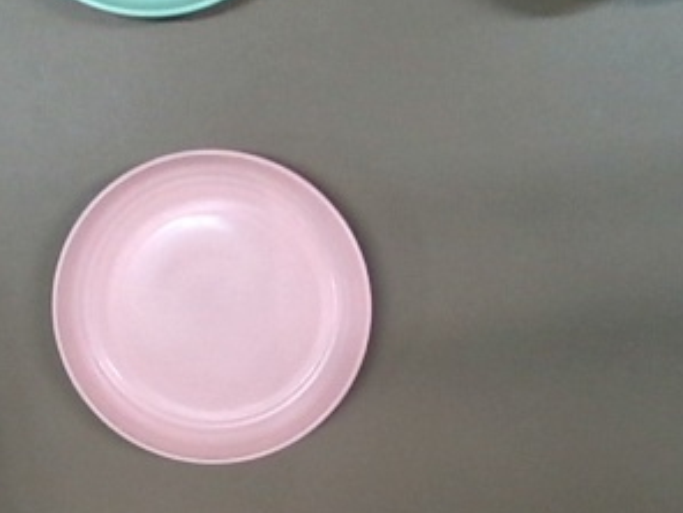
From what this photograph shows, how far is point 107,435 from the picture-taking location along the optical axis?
1.890 feet

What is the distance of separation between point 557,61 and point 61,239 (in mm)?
323

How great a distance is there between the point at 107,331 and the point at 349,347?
15.6 centimetres

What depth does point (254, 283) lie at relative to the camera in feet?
1.874

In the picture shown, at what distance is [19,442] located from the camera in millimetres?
571

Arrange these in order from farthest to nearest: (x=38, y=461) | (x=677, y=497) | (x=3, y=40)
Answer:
(x=677, y=497)
(x=38, y=461)
(x=3, y=40)

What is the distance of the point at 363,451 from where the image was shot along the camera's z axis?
1.944ft

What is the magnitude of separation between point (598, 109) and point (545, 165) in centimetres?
4.4

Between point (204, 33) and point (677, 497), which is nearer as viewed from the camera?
point (204, 33)

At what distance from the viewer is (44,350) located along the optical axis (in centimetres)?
56.5

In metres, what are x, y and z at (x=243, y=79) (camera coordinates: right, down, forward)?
(-0.061, -0.107, 0.555)

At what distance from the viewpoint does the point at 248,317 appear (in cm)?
57.4

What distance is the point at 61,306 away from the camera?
21.58 inches

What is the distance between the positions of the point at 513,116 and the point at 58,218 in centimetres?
28.8

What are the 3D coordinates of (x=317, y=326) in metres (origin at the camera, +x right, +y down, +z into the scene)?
(-0.016, 0.046, 0.578)

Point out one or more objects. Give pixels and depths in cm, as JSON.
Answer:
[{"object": "pink plate", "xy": [208, 306], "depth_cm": 57.0}]

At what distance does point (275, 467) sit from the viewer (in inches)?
23.19
